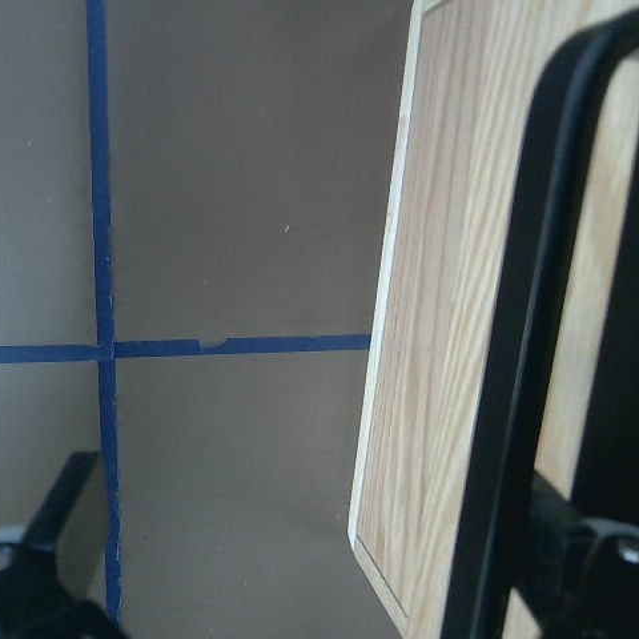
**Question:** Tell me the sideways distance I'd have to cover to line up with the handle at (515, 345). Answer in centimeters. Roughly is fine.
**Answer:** 4 centimeters to the right.

